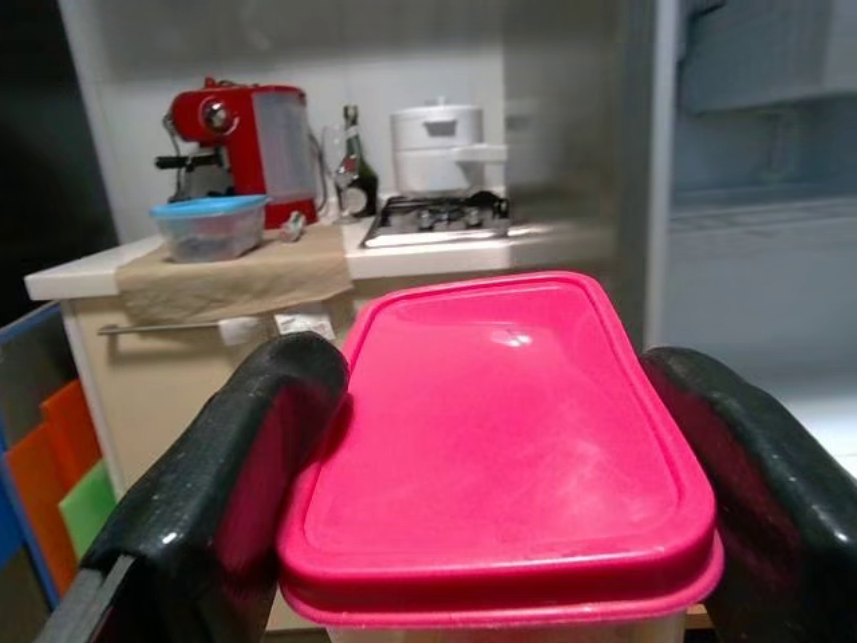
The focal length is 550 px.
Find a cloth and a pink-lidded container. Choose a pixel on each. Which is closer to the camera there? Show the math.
Cloth: at (277, 275), depth ≈ 77.3 cm
Pink-lidded container: at (504, 488), depth ≈ 7.6 cm
Compare the depths: 7.6 < 77.3
Answer: pink-lidded container
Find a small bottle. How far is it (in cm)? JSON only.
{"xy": [358, 184], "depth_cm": 112.8}
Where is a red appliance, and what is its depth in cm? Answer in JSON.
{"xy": [255, 121], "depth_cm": 100.0}
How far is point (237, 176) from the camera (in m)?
1.027
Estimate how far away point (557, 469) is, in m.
0.077
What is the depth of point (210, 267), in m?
0.776
